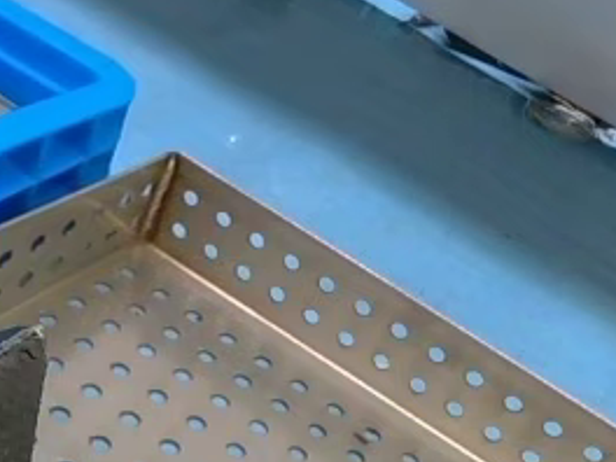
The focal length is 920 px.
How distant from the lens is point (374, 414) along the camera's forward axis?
12.16 inches

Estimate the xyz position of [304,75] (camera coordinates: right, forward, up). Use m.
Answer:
(-0.003, 0.534, 0.088)

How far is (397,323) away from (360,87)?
27.2 cm

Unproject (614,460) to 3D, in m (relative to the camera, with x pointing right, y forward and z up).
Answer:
(0.096, 0.291, -0.072)

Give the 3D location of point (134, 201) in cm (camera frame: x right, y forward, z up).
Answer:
(-6.0, 31.5, 1.0)

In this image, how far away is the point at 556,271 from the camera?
0.449 meters

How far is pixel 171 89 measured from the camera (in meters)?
0.449

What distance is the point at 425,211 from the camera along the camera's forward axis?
447 mm

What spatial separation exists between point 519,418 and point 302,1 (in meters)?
0.426

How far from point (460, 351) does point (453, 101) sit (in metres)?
0.324

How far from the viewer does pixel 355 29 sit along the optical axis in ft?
2.118

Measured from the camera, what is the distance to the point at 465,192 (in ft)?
1.594

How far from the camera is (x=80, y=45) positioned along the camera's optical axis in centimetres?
32.5

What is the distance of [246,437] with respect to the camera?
275 millimetres

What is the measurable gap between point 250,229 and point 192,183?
0.086ft

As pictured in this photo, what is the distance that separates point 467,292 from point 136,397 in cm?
17.1

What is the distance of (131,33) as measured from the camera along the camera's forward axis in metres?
0.487
